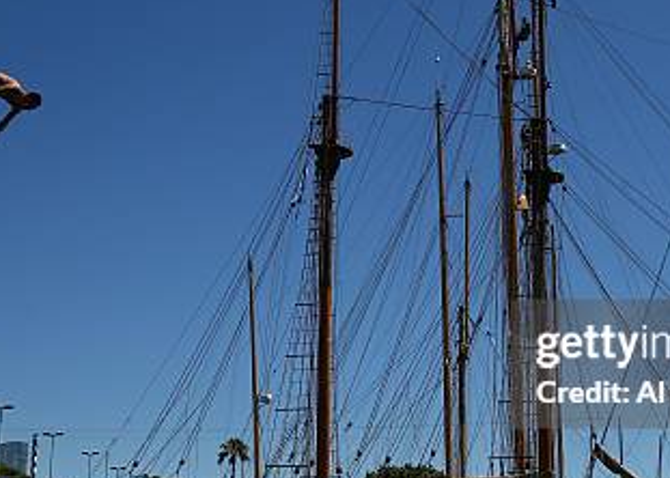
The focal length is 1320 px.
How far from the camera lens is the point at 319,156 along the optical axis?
2163 inches

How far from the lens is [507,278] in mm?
49191

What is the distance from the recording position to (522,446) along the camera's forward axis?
47761 millimetres

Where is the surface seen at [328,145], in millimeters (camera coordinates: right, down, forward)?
(-258, -3908, 54796)

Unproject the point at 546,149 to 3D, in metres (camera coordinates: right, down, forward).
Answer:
(8.30, -3.52, 51.37)

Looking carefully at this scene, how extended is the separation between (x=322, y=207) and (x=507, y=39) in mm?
10220

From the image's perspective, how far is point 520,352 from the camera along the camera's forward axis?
157 ft

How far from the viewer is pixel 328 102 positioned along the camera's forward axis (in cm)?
5535

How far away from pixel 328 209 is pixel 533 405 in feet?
40.1

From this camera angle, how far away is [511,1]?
175 ft

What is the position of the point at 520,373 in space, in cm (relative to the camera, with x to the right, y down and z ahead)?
(675, 490, 4776)

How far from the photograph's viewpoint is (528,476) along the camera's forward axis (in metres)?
46.2

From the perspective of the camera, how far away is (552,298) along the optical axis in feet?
163

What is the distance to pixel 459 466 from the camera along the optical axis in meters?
64.4

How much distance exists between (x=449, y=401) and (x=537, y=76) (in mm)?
18960
